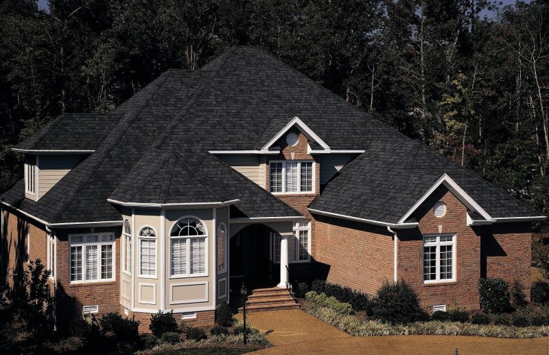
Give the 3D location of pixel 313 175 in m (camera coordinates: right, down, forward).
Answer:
(1.84, -0.10, 39.41)

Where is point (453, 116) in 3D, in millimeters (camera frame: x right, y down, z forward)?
(13750, -4680, 63656)

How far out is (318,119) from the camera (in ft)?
136

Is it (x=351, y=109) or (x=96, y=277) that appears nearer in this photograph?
(x=96, y=277)

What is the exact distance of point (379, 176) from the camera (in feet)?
121

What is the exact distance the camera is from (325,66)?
66.4 metres

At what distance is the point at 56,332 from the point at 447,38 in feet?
166

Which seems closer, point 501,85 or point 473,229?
point 473,229

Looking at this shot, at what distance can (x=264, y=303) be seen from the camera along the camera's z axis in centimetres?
3453

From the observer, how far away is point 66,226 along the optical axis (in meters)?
31.9

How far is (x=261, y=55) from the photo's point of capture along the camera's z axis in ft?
145

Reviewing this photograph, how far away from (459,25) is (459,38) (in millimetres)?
1198

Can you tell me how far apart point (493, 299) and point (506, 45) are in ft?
105

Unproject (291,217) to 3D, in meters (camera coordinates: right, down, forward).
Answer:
(0.75, 1.71, 35.62)

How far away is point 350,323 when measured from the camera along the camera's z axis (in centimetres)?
3145

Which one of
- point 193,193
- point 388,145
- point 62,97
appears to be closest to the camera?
point 193,193

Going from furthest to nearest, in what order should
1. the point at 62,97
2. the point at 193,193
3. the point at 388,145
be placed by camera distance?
the point at 62,97, the point at 388,145, the point at 193,193

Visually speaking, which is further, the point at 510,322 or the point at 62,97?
the point at 62,97

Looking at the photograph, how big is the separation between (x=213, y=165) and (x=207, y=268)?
621 cm

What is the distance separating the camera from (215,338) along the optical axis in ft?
98.6

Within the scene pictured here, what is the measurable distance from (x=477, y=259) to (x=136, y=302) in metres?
14.1

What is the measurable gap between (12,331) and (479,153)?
3816 cm

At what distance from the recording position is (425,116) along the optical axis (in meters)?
65.6
